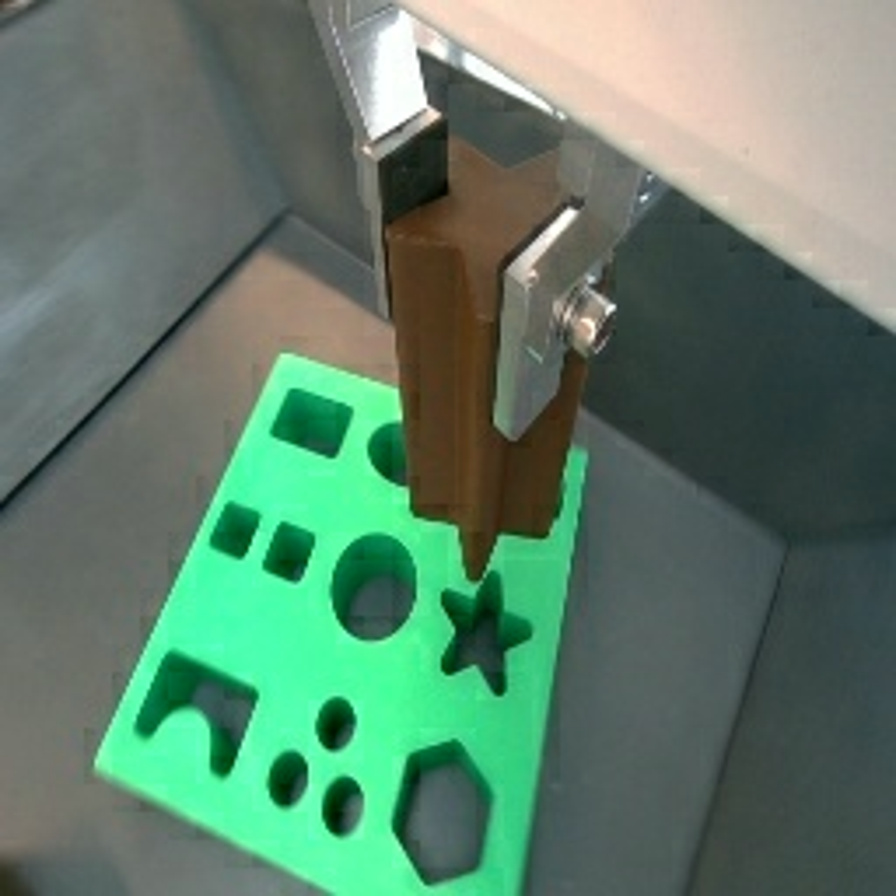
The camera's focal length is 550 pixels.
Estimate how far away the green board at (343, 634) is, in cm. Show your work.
Real size ≈ 22.8 cm
Edges: (178, 579), (547, 702)
Size in the image = √((547 − 178)² + (702 − 579)²) = 389 px
Distance = focal length × real size ÷ size in the image = 550 × 22.8 ÷ 389 = 32.2 cm
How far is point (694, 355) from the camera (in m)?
0.36
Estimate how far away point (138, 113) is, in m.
0.48
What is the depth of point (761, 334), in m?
0.33
